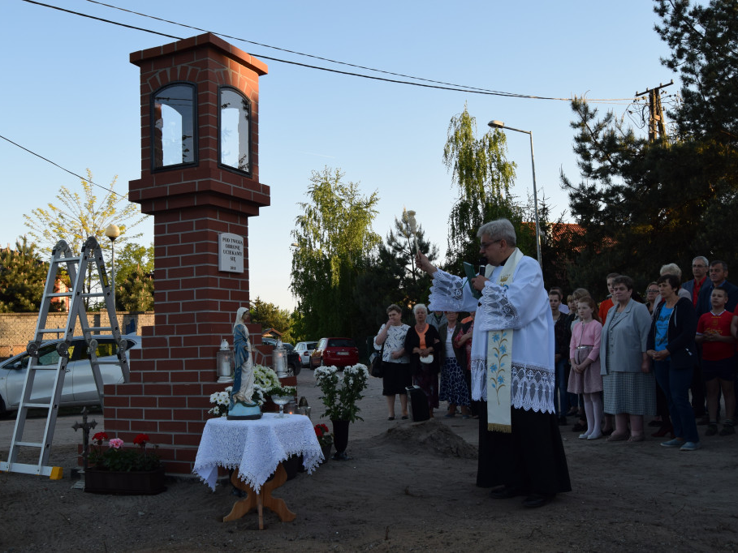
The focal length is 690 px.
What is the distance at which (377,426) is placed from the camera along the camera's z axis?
32.1 ft

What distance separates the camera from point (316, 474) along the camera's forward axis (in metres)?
6.21

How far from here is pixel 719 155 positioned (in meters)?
15.9

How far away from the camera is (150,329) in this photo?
253 inches

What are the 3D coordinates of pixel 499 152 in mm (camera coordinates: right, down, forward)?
(6139, -5814, 32569)

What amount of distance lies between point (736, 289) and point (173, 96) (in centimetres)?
682

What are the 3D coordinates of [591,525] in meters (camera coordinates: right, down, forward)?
(1.44, 1.61, 4.48)

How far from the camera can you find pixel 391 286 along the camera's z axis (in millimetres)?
35402

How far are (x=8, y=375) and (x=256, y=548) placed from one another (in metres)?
10.4

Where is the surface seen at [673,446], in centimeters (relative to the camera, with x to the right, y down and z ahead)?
(335, 187, 762)

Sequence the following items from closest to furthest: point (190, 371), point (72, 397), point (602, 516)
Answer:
point (602, 516) < point (190, 371) < point (72, 397)

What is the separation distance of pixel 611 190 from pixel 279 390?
14918mm

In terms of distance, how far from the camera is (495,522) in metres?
4.69

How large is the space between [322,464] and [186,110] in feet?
11.8

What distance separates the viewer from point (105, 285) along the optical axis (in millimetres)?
7273

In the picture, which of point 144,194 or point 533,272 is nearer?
point 533,272

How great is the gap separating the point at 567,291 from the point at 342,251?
13.9m

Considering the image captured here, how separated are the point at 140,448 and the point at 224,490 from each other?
933 mm

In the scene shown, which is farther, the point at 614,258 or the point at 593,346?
the point at 614,258

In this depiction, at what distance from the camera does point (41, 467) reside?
657 centimetres

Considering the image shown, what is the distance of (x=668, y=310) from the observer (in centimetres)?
762

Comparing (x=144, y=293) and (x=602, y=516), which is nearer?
(x=602, y=516)

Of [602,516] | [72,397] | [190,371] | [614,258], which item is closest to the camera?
[602,516]
